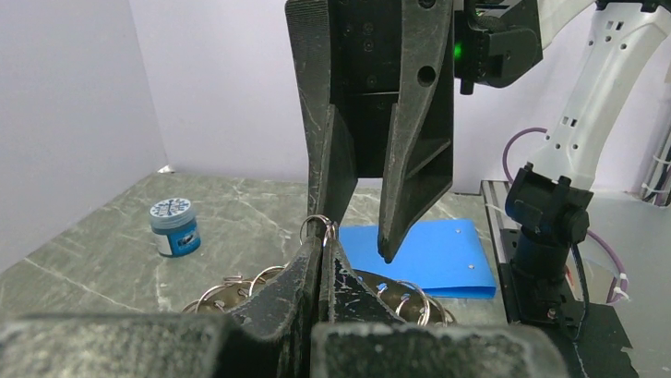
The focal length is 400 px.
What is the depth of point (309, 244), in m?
0.13
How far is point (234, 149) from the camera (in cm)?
88.7
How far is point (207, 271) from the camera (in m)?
0.57
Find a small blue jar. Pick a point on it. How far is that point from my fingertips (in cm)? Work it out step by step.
Where the fingertips would meet: at (325, 243), depth ≈ 14.9 cm
Small blue jar: at (172, 213), depth ≈ 58.4 cm
Forward = object depth - fingertip depth = 58.4 - 14.9 = 43.5 cm
Right of the fingertips ≈ -24.3 cm
Down from the fingertips ≈ 0.7 cm
Total distance = sqrt(forward^2 + right^2 + down^2) = sqrt(43.5^2 + (-24.3)^2 + 0.7^2) = 49.8 cm
